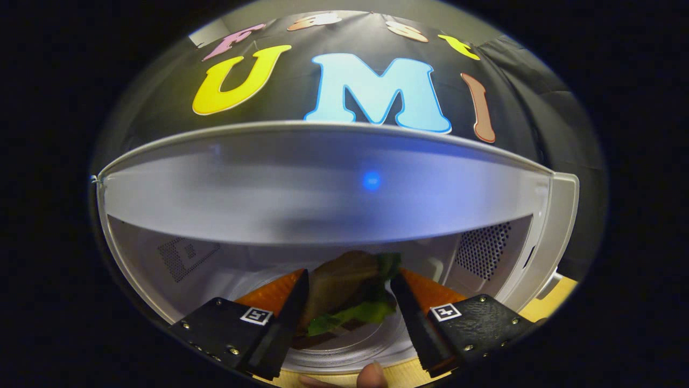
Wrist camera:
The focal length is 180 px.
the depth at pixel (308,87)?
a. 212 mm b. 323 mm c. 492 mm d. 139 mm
b. 323 mm
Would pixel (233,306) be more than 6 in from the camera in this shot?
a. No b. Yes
a. No
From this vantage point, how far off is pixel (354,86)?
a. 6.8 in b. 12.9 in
b. 12.9 in
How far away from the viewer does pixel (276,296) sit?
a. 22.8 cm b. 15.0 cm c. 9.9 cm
c. 9.9 cm
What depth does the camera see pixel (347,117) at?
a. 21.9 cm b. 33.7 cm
b. 33.7 cm
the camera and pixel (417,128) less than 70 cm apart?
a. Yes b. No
a. Yes
